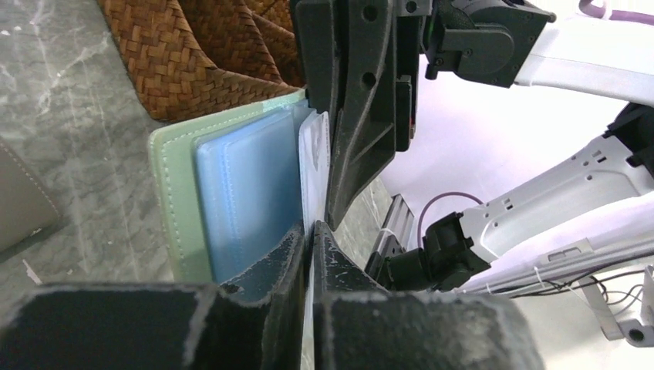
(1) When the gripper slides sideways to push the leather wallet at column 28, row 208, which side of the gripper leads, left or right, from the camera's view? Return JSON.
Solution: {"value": "left"}
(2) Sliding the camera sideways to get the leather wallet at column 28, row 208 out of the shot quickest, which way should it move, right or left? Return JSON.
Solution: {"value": "right"}
